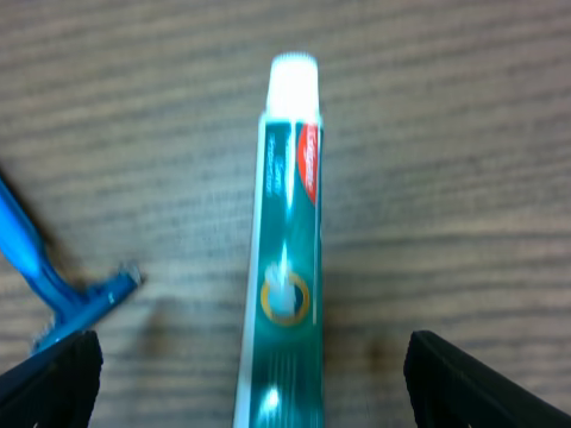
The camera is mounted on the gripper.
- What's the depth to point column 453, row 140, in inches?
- Depth: 5.8 inches.
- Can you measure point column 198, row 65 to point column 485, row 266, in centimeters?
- My estimate is 12.8 centimeters.
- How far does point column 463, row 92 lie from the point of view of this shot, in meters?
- Its depth is about 0.151 meters.
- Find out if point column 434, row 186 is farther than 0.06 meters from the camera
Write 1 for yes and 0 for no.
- 1
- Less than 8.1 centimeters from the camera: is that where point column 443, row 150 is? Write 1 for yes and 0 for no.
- 0
